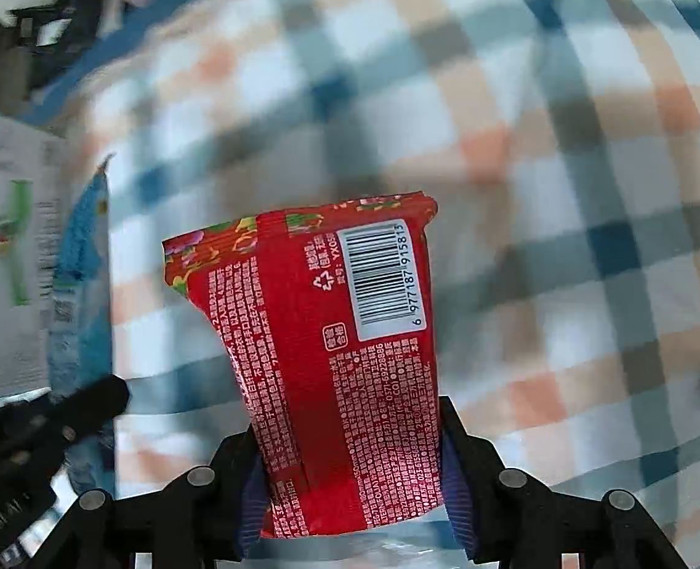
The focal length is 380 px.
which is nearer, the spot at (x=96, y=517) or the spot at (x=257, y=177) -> The spot at (x=96, y=517)
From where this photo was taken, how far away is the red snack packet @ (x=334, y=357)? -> Around 80mm
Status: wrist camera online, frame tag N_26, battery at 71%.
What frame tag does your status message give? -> N_26
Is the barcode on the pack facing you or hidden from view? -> Facing me, in view
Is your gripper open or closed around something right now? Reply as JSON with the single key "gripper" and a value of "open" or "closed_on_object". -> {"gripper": "closed_on_object"}
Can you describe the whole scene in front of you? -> A red pack with white printed text and a barcode is between my black gripper fingers, above a checked cloth in white, blue and orange. At the left edge there is a narrow blue packet, next to a whitish item with green markings. Another black gripper-like part shows at the lower left.
